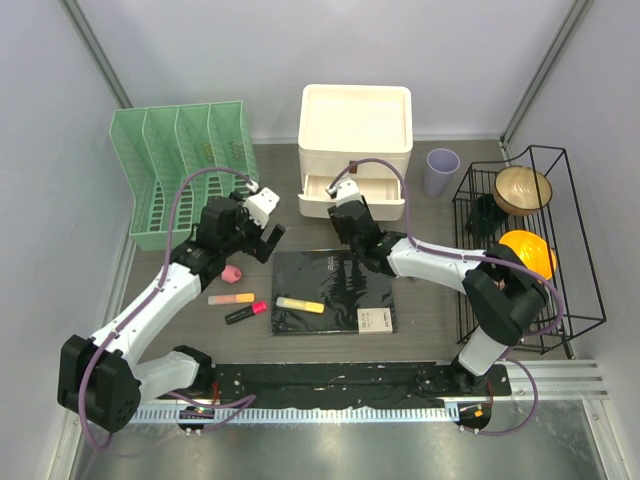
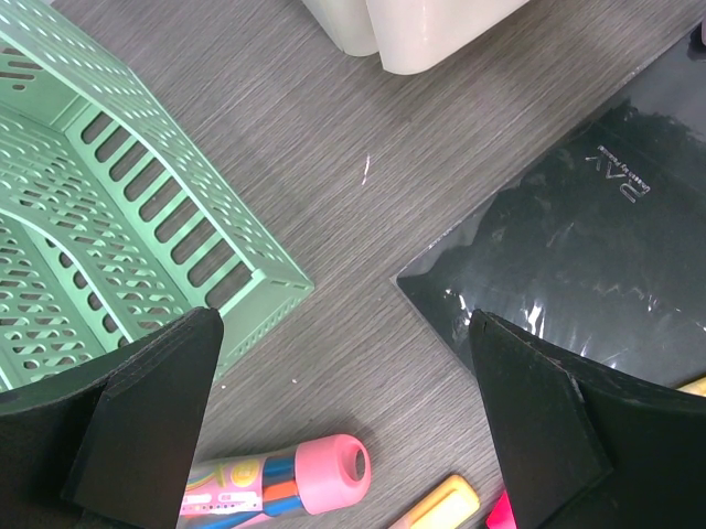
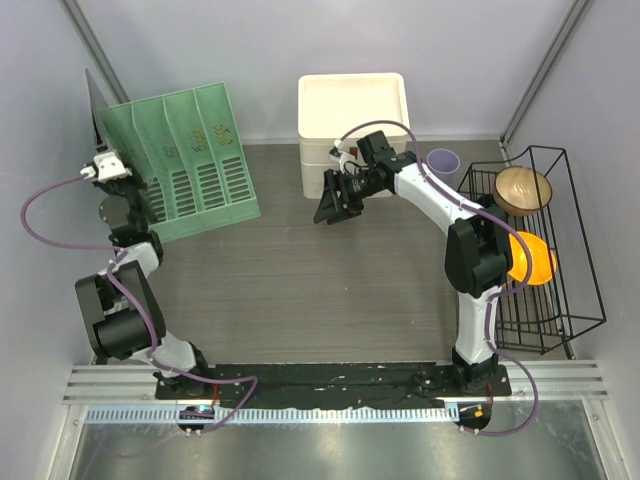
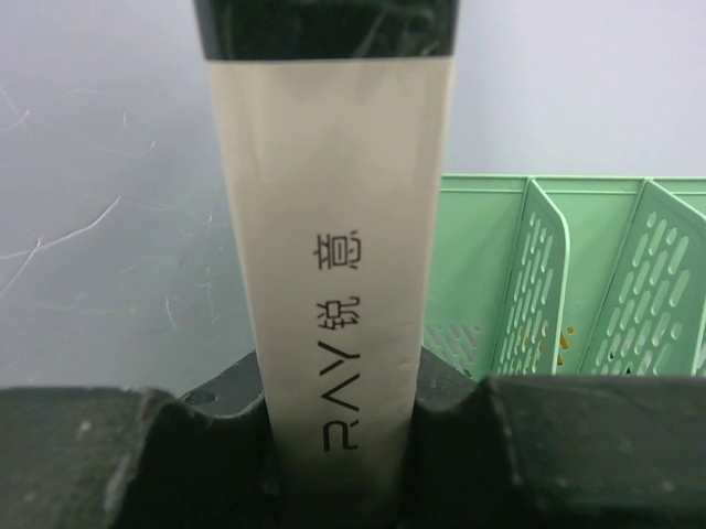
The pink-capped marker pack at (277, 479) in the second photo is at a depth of 26 centimetres.
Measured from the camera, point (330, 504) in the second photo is 26 centimetres away.
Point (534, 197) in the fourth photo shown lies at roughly 28 centimetres from the camera.
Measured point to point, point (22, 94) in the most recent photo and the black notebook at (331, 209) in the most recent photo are 18 centimetres apart.
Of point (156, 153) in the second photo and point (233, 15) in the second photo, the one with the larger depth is point (233, 15) in the second photo.
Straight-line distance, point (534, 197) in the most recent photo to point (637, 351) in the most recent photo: 14 centimetres.
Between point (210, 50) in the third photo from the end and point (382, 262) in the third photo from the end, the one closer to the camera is point (382, 262) in the third photo from the end.
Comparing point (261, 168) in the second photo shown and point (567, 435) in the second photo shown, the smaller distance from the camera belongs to point (567, 435) in the second photo shown.
